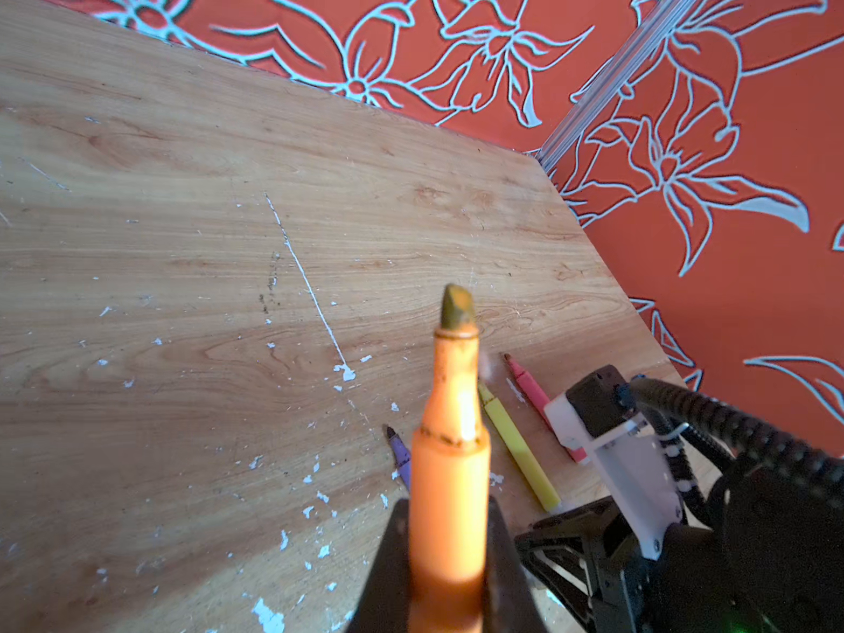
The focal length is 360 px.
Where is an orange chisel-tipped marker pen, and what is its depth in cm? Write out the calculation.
Pixel: (452, 438)
Edges: (411, 464), (488, 467)
Apparent size = √((488 - 411)² + (467 - 464)²) = 77 px
Physical size ≈ 1.4 cm
Distance from the camera = focal length · physical size / apparent size = 360 · 1.4 / 77 = 6.5 cm
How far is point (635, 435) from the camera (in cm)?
20.6
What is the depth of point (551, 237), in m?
0.597
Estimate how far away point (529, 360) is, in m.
0.401
